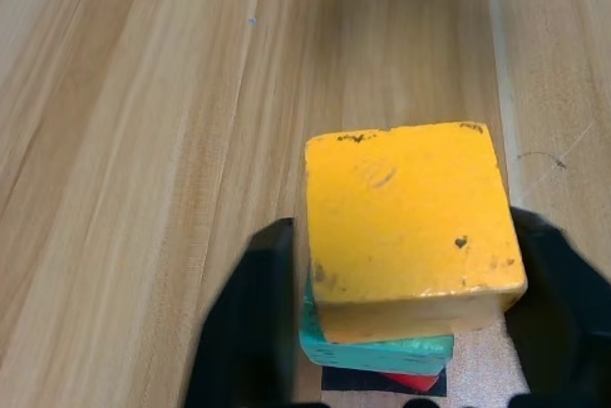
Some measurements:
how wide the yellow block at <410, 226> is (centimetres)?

4.1 centimetres.

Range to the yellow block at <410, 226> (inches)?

4.0 inches.

